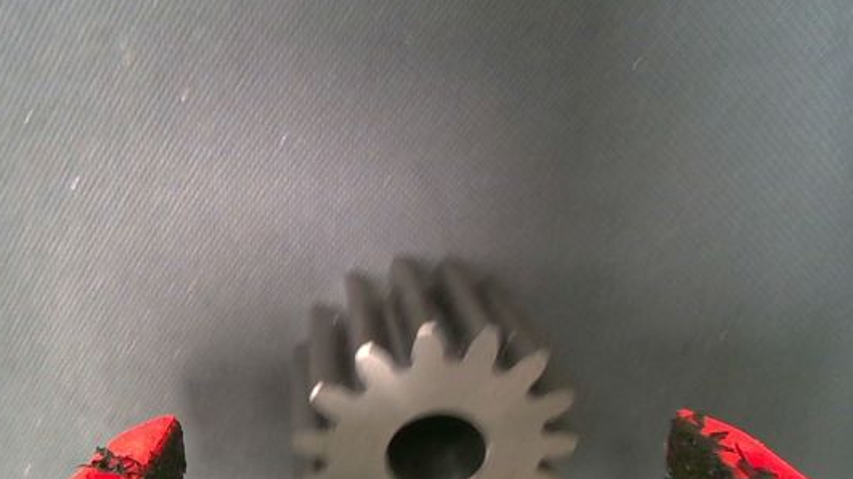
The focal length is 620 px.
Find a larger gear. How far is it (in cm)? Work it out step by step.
Pixel: (423, 438)
Edge pixels: (294, 405), (569, 405)
Apparent span = 569 - 294 = 275 px
Real span ≈ 3.8 cm
Depth = focal length × real span / apparent span = 620 × 3.8 / 275 = 8.6 cm
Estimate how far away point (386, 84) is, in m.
0.09
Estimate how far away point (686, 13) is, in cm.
9.0
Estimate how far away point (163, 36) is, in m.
0.09
